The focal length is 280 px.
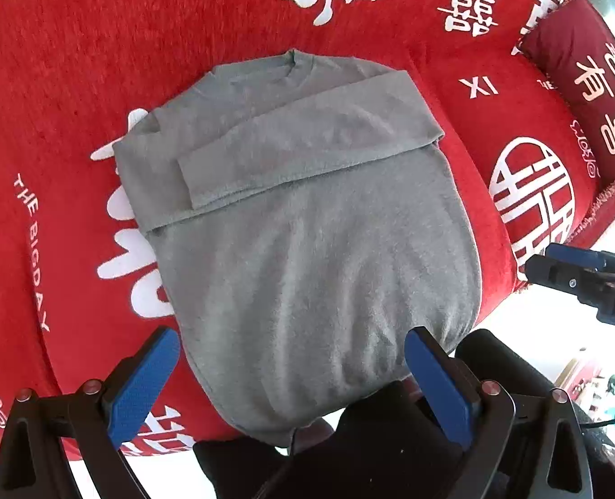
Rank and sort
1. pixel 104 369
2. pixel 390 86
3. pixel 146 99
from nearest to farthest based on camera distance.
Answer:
pixel 104 369, pixel 146 99, pixel 390 86

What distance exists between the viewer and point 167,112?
0.33 meters

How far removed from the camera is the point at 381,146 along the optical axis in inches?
13.27

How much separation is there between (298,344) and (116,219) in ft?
0.94

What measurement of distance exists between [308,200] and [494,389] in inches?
11.21

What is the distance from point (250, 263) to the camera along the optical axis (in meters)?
0.30

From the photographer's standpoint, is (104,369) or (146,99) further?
(146,99)

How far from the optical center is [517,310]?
89.9 cm

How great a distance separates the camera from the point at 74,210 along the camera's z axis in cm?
30.9

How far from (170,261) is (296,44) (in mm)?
361

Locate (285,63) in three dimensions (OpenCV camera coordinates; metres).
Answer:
(-0.030, -0.289, 0.363)

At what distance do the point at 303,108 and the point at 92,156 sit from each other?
0.33 meters

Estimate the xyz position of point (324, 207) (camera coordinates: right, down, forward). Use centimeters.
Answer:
(2.0, -5.0, 32.6)

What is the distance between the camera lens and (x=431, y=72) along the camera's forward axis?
438 mm

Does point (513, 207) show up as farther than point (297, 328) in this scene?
Yes

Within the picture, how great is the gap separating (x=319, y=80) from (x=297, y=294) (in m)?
0.32

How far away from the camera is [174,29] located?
0.781ft

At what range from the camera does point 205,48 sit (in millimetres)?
287

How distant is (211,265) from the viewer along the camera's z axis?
0.970ft

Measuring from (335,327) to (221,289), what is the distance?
0.13m

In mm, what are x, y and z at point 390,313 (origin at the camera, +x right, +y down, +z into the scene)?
(102, 77, 324)

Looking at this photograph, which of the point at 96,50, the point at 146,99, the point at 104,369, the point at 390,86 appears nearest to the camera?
the point at 96,50

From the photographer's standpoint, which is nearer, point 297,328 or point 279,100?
point 297,328
